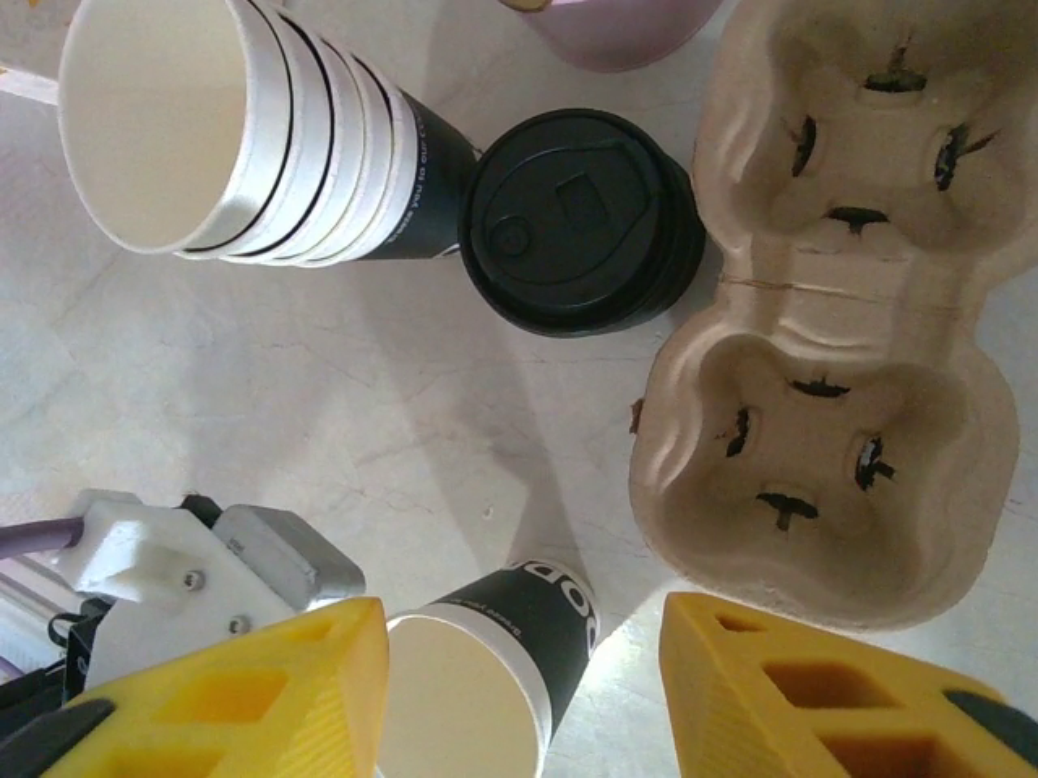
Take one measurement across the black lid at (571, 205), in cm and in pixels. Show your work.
Real size: about 8.6 cm
Endpoints: (543, 115), (610, 330)
Apparent size = sqrt((610 - 543)^2 + (330 - 115)^2) = 225 px
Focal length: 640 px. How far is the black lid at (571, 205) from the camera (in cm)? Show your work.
Depth = focal length * real size / apparent size = 640 * 8.6 / 225 = 24.5 cm
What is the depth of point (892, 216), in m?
0.225
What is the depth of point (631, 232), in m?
0.231
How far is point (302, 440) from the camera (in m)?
0.415
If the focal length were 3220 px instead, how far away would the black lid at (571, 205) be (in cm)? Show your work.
Depth = focal length * real size / apparent size = 3220 * 8.6 / 225 = 123.1 cm
